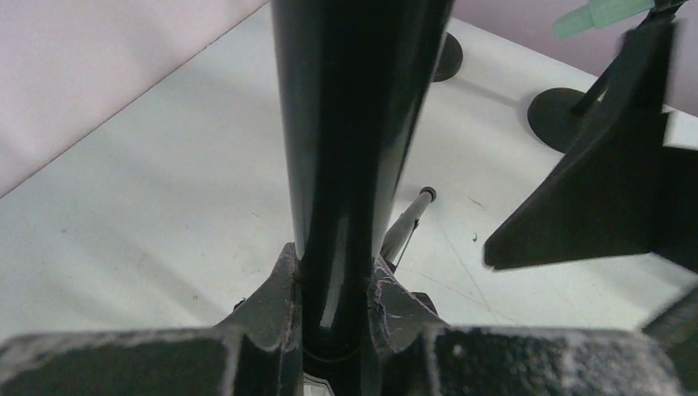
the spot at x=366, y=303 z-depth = 100 millimetres.
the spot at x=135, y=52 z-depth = 482 millimetres.
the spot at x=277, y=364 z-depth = 46 millimetres.
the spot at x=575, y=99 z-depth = 538 millimetres.
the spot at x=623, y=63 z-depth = 175 millimetres.
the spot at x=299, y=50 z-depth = 46 millimetres.
